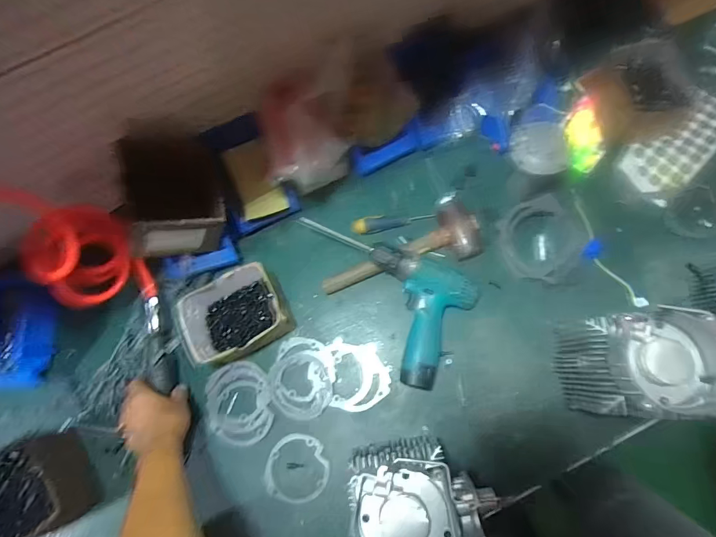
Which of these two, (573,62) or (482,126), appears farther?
(573,62)

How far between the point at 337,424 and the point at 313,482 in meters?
0.094

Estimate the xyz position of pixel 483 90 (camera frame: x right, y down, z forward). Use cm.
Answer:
(21.2, -30.1, 66.7)

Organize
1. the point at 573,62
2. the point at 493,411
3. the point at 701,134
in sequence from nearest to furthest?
the point at 493,411, the point at 701,134, the point at 573,62

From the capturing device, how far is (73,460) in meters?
0.618

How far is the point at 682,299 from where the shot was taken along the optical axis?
0.642m

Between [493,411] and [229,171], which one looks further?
[229,171]

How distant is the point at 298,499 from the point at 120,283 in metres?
0.442

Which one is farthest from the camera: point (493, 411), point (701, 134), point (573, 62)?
point (573, 62)

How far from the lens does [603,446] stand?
0.589 m

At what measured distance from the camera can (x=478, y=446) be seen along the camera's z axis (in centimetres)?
62.2

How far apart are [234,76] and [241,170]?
0.543ft

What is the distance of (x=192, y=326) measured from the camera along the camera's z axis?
0.615 metres

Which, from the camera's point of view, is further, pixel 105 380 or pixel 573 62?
pixel 573 62

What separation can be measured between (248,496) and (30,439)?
358 millimetres

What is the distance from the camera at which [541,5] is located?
0.655 metres

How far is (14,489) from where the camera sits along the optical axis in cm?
57.8

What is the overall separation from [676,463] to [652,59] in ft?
4.602

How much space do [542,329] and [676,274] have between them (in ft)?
0.788

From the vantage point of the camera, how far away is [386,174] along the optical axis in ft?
2.341

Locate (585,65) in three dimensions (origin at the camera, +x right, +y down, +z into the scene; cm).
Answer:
(47.3, -42.3, 82.1)

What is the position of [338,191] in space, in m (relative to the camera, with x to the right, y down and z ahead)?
(-0.034, -0.138, 0.712)

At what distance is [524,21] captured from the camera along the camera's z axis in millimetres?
661
